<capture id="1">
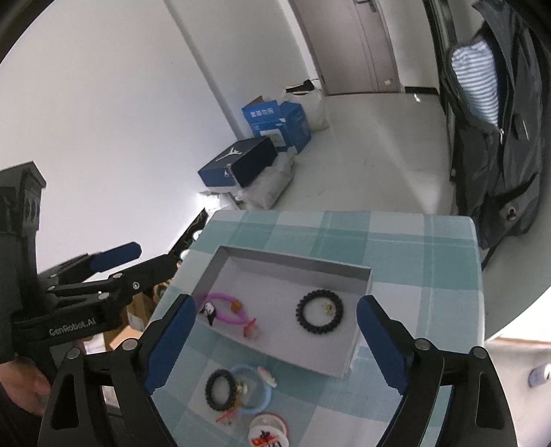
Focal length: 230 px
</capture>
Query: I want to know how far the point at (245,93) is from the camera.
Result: Measured from the camera, the point at (245,93) is 1.311 m away.
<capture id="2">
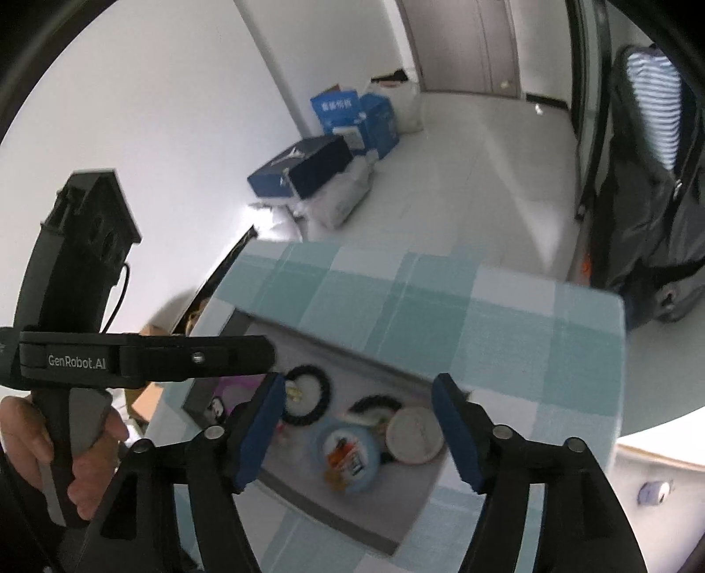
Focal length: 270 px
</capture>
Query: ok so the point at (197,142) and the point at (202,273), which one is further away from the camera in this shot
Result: As for the point at (197,142) and the point at (202,273), the farther away is the point at (202,273).
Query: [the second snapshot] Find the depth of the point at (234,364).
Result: The range from the camera to the point at (234,364) is 0.107 m.
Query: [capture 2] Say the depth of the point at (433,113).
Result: The point at (433,113) appears at a camera distance of 1.383 m.
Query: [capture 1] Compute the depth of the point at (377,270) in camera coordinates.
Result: Along the camera's viewing axis, the point at (377,270) is 0.236 m out.
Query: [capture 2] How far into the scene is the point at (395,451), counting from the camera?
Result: The photo places the point at (395,451) at a depth of 0.159 m.
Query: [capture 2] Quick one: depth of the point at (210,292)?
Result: From where the picture was taken, the point at (210,292) is about 0.918 m away.
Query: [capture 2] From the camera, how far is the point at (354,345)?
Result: The range from the camera to the point at (354,345) is 0.223 m.
